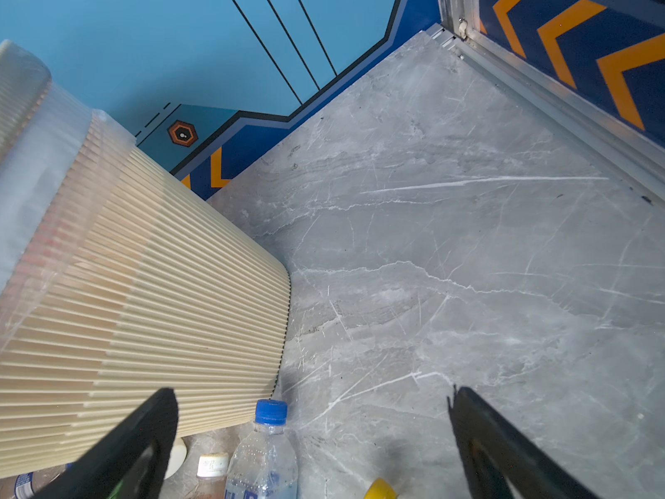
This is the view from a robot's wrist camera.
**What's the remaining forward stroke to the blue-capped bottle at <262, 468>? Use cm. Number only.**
7.7

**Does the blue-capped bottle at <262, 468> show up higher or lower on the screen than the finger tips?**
lower

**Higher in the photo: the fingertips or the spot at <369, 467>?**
the fingertips

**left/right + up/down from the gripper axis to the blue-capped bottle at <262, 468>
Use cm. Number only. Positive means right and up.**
(-4.2, -19.6)

